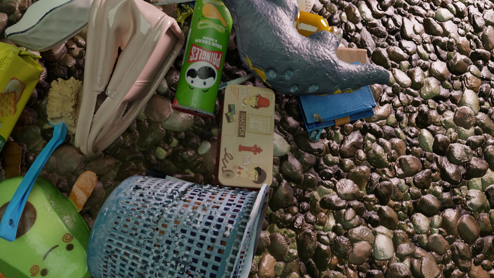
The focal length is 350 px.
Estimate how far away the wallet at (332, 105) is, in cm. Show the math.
Opposite edges: (301, 114), (373, 96)
Real span: about 13.2 cm
Apparent span = sqrt((373 - 301)^2 + (114 - 96)^2) = 74 px
Depth = focal length * real span / apparent span = 350 * 13.2 / 74 = 62.4 cm
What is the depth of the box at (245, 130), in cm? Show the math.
Opposite edges: (250, 85), (242, 187)
Real span: about 17.1 cm
Apparent span = sqrt((250 - 242)^2 + (187 - 85)^2) = 102 px
Depth = focal length * real span / apparent span = 350 * 17.1 / 102 = 58.7 cm
